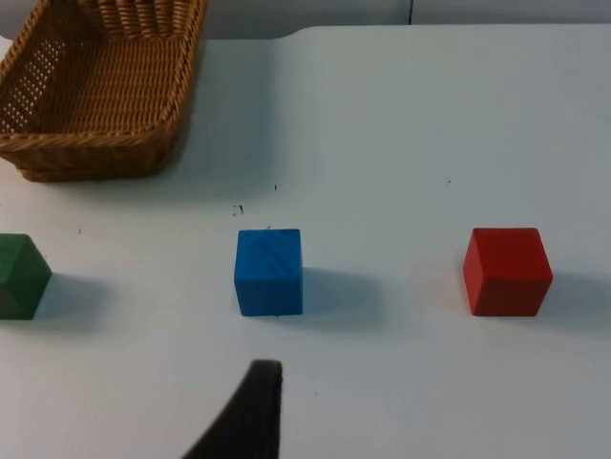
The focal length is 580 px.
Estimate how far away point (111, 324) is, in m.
0.464
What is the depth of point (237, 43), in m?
0.733
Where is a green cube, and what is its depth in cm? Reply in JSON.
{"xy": [20, 275], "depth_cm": 45.0}
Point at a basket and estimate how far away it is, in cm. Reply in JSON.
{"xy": [95, 95], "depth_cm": 65.6}
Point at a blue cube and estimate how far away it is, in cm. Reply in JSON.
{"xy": [269, 271], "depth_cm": 42.9}
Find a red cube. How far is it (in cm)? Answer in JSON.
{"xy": [507, 271], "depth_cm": 42.0}
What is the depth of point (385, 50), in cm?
71.1
